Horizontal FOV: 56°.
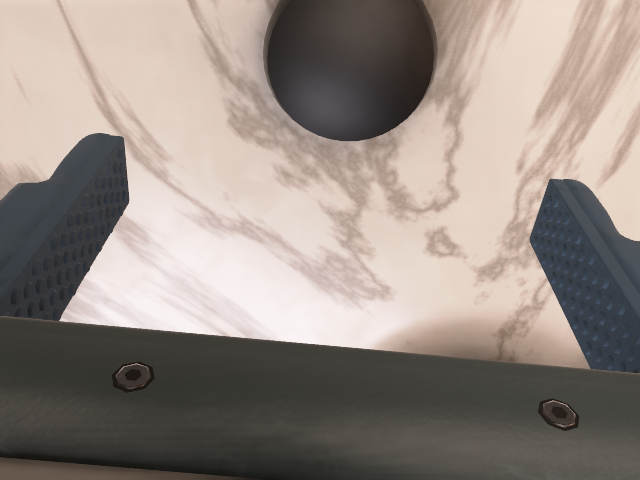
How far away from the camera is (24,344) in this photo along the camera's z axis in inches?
2.89

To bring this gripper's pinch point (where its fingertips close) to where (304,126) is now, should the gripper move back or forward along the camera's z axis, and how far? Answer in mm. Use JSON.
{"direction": "forward", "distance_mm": 146}

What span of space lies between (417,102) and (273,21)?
0.262 feet

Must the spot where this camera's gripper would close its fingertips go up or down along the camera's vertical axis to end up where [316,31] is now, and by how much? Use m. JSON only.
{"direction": "up", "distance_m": 0.082}

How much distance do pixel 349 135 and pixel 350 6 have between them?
0.064m

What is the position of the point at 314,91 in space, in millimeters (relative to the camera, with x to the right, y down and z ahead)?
(-3, -71, 291)

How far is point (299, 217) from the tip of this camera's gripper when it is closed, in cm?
20.6

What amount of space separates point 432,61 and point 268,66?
0.259ft

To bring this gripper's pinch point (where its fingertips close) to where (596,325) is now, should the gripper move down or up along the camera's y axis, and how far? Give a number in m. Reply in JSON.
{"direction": "down", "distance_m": 0.031}

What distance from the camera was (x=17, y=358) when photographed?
71mm

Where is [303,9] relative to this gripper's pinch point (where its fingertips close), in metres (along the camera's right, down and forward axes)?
(-0.011, -0.091, 0.113)

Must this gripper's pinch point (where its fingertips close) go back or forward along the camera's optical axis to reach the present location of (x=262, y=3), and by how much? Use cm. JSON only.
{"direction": "forward", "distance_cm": 13.9}

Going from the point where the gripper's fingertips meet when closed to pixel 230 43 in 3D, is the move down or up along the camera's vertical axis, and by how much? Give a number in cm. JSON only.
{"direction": "up", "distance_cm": 8.8}

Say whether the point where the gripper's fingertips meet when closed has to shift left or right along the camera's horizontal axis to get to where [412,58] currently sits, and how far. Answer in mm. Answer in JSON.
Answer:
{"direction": "right", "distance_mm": 39}

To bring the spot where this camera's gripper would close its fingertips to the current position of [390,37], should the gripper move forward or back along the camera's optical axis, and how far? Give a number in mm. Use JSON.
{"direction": "forward", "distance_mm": 113}

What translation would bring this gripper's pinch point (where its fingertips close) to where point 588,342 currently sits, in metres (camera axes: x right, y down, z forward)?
(0.053, 0.035, -0.034)

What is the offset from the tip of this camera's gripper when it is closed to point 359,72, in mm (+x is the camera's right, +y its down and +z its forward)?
(15, -65, 122)

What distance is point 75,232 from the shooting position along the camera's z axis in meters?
0.128

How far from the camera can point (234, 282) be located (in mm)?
397

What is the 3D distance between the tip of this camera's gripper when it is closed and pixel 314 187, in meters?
0.195
